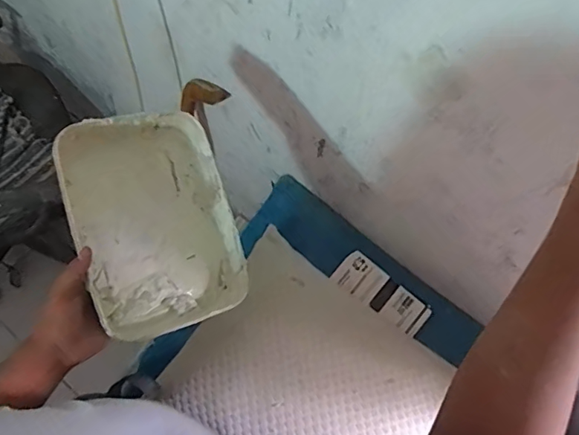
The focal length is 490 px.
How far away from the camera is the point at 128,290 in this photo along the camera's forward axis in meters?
0.60

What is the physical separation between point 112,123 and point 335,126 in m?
0.35

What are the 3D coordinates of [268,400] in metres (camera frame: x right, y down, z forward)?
(-0.030, 0.263, 0.707)

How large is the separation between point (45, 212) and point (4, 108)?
363mm

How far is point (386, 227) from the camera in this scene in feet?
3.04

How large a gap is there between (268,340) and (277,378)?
0.06 metres

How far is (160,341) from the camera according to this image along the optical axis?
35.83 inches

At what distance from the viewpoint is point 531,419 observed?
0.38 m

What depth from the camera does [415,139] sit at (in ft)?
2.27

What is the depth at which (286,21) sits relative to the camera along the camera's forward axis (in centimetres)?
67.2

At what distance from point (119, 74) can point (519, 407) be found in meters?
1.20

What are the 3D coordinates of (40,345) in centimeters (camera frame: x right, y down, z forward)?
(-27.0, 13.8, 52.5)

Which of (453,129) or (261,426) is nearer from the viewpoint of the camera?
(453,129)

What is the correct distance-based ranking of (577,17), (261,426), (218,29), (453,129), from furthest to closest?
1. (218,29)
2. (261,426)
3. (453,129)
4. (577,17)

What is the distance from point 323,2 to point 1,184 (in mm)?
1052

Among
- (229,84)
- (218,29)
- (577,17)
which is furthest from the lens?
(229,84)

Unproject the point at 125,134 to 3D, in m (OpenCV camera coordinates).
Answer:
(-0.213, -0.108, 0.632)

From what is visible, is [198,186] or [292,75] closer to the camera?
[198,186]

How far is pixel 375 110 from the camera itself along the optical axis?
2.296 ft

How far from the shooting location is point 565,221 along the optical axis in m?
0.38

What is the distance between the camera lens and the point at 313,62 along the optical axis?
708 mm

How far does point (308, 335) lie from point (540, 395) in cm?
40.8
